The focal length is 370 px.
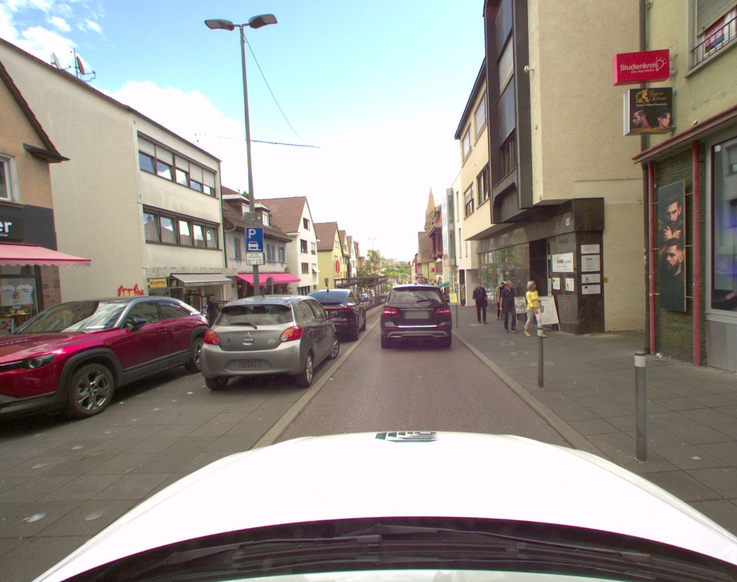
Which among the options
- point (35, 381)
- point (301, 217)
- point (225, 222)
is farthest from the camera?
point (301, 217)

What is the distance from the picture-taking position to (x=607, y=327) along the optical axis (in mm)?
9714

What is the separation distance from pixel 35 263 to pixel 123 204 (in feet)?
26.1

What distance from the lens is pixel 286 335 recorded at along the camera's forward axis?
19.3ft

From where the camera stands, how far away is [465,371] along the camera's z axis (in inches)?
270

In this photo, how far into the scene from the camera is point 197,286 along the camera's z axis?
76.8 ft

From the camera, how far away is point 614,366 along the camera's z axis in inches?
239

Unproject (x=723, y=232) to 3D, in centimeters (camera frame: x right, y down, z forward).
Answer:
(547, -88, 527)

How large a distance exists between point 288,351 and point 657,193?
688 centimetres

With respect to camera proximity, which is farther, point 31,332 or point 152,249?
point 152,249

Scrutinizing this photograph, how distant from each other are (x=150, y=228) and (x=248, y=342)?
57.2 feet

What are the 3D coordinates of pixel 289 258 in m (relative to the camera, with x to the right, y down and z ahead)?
(-8.51, -3.52, 42.34)

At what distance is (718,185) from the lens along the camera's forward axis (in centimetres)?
524

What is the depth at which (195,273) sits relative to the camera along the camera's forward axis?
68.7ft

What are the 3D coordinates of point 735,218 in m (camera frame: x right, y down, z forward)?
(5.62, -1.09, 5.22)

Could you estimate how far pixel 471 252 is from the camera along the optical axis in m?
25.8

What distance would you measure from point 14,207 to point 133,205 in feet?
18.9

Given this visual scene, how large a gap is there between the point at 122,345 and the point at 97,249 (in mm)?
16182

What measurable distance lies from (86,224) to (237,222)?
990 cm

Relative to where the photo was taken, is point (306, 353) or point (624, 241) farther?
point (624, 241)

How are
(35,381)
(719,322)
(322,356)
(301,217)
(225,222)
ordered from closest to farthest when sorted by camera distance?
(35,381)
(719,322)
(322,356)
(225,222)
(301,217)

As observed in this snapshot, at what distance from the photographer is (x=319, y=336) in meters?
6.78

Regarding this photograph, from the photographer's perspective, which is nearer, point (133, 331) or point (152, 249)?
point (133, 331)
